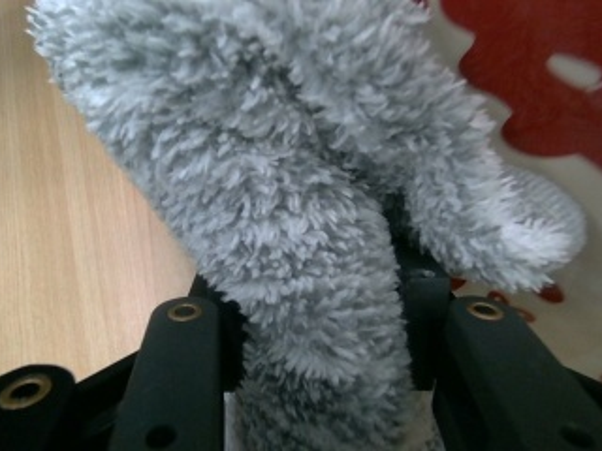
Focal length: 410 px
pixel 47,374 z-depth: 2.3 inches
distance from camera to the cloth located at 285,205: 2.8 inches
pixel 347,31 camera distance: 2.5 inches
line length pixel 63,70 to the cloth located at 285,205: 1.7 inches
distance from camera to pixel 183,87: 2.6 inches
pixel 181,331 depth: 2.7 inches
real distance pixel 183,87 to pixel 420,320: 2.4 inches
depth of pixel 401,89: 2.7 inches
